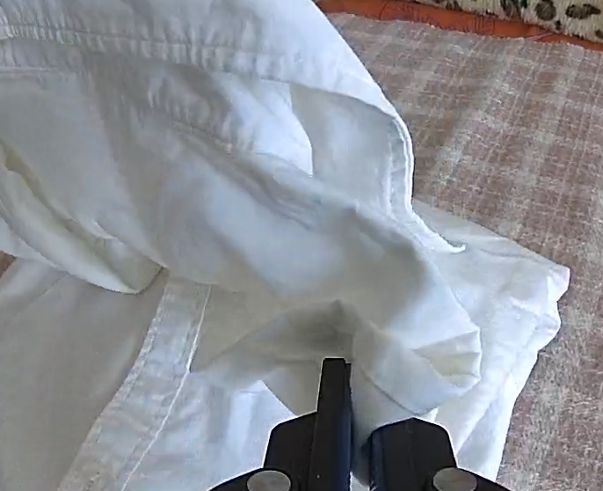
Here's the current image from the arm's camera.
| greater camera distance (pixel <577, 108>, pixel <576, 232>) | pixel <577, 108> |
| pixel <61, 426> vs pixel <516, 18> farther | pixel <516, 18> |
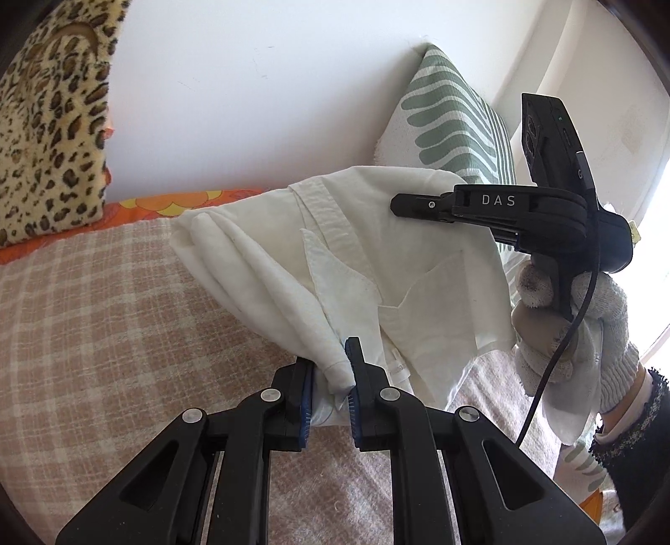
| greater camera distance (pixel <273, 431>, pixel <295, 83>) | pixel <295, 83> |
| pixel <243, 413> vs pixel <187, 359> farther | pixel <187, 359> |
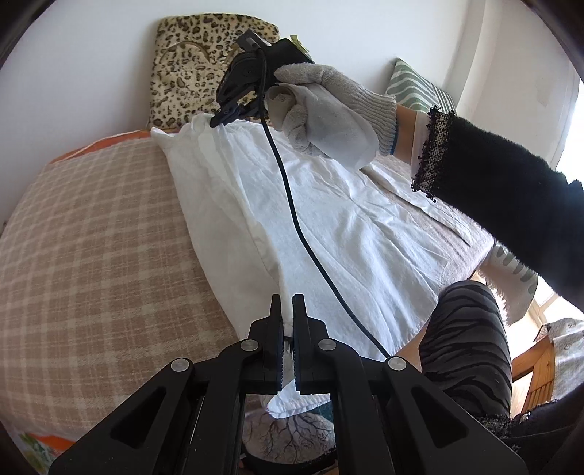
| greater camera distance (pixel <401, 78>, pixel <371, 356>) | pixel <401, 78> |
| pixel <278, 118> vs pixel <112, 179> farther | pixel <112, 179> |
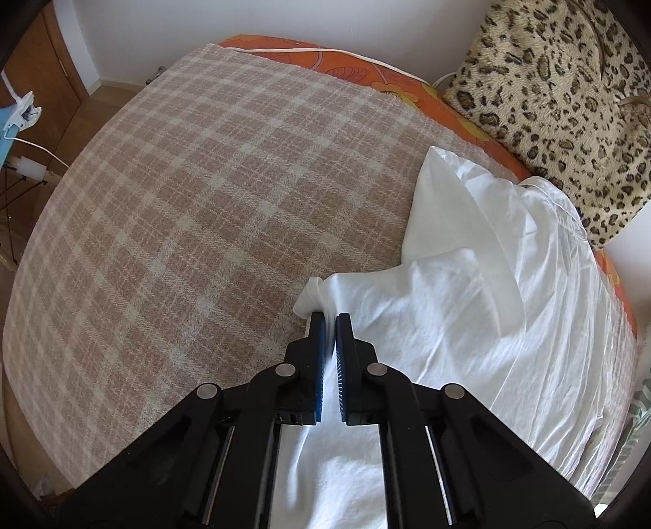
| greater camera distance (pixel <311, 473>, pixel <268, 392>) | pixel <311, 473> |
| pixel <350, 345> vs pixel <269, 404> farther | pixel <350, 345> |
